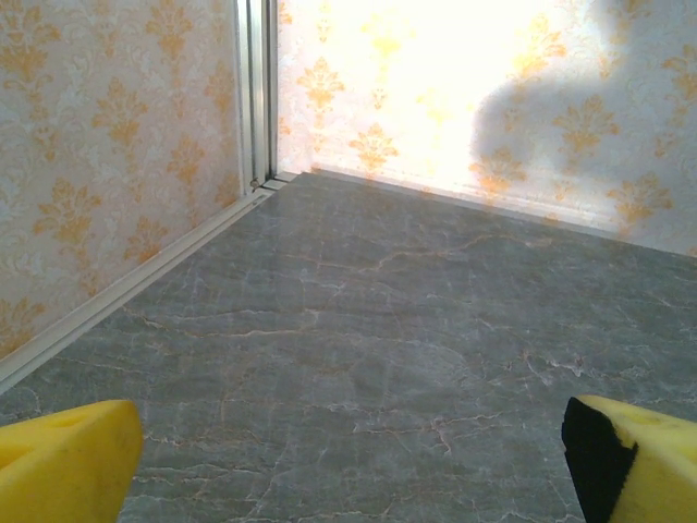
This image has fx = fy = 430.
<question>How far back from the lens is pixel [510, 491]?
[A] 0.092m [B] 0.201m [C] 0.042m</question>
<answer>B</answer>
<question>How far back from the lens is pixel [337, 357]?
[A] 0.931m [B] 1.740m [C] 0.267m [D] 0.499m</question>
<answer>C</answer>
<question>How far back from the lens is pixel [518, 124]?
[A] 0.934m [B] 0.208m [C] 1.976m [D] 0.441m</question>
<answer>D</answer>
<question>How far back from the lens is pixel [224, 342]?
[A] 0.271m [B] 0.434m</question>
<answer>A</answer>
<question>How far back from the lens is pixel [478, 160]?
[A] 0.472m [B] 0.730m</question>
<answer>A</answer>
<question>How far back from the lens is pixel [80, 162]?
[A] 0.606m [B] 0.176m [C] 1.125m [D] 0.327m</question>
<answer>D</answer>
